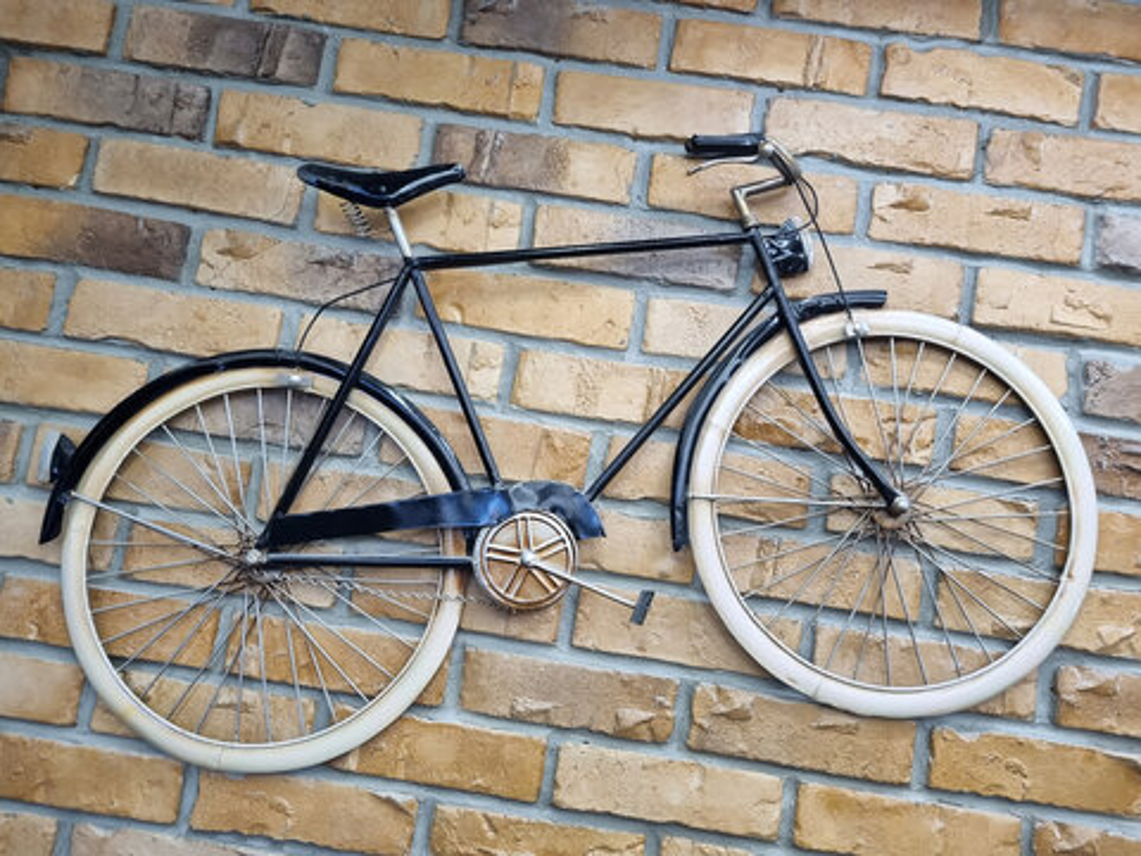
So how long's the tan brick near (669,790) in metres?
Approximately 0.27m

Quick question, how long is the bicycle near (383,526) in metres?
Approximately 1.26m

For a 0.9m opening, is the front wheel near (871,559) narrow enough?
Yep

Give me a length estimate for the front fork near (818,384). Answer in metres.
Approximately 0.38m

